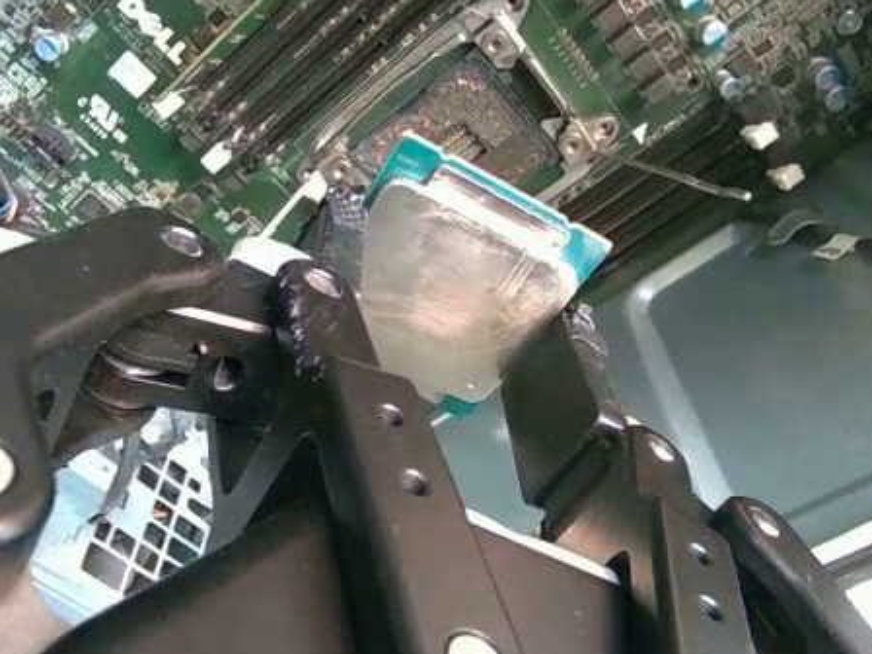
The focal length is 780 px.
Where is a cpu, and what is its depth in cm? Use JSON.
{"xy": [462, 290], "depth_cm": 14.6}
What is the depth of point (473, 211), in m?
0.14
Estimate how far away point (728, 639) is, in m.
0.08
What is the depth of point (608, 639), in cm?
8.1
